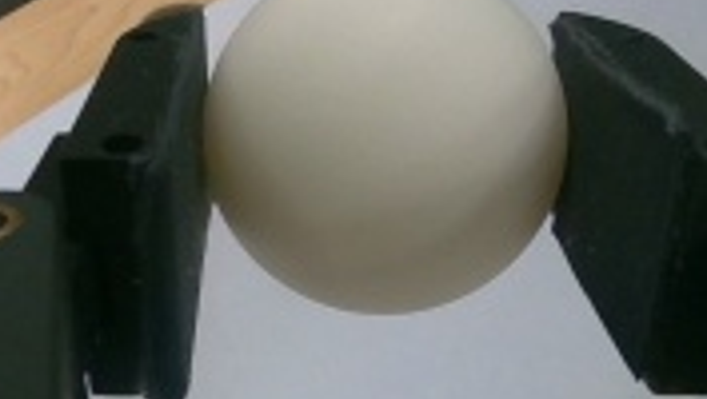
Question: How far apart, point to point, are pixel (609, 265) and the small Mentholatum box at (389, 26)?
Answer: The camera can't see the small Mentholatum box from here.

